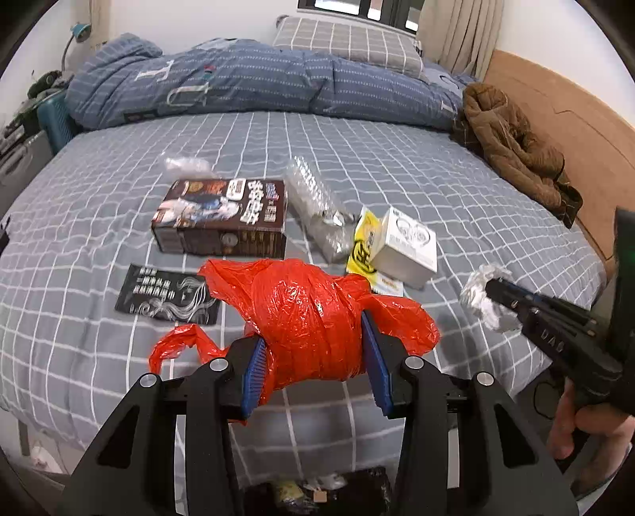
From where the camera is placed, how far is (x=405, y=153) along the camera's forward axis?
574 millimetres

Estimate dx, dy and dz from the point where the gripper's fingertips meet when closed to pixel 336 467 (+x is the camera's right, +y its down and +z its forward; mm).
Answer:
(18, 139, 20)

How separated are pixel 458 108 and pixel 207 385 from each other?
1.152 m

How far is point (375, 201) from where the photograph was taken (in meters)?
0.372

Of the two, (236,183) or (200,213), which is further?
(236,183)

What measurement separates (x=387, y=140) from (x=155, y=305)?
68.2 centimetres

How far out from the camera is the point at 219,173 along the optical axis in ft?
1.251

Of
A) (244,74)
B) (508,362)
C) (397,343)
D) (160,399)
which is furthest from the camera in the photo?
(244,74)

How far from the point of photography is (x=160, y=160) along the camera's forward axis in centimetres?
40.6

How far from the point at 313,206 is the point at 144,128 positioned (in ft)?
2.338

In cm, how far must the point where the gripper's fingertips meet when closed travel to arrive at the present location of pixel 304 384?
8.2

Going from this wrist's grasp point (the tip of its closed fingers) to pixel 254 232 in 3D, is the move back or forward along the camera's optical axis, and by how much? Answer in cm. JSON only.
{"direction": "forward", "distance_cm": 11.2}

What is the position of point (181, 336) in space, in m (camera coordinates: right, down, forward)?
(-0.074, 0.042, 0.116)

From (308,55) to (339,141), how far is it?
1.257ft

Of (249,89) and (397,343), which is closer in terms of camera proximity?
(397,343)

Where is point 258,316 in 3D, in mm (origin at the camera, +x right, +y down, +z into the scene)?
(-23, 22, 95)

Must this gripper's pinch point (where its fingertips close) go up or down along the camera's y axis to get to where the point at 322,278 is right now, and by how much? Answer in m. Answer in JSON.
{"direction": "up", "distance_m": 0.027}

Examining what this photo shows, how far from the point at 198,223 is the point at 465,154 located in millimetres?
892

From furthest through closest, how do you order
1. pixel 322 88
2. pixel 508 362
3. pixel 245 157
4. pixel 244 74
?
1. pixel 322 88
2. pixel 244 74
3. pixel 245 157
4. pixel 508 362

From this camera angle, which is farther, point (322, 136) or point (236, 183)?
point (322, 136)

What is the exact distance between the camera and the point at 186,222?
0.752 feet

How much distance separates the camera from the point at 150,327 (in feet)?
0.621

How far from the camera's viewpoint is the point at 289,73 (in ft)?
1.887

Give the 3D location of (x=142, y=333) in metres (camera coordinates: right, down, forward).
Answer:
(-0.163, 0.069, 0.181)

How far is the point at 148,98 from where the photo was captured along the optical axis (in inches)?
21.00

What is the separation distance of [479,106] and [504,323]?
955 mm

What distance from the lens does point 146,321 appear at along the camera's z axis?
191 mm
